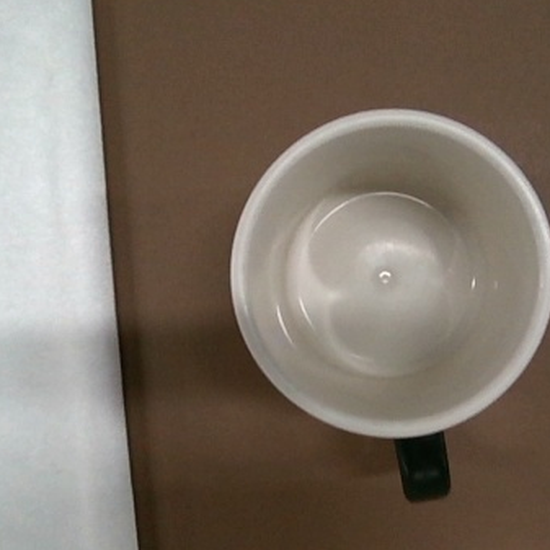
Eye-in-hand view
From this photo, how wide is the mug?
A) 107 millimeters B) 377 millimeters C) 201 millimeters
A
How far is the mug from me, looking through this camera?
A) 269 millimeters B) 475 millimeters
A
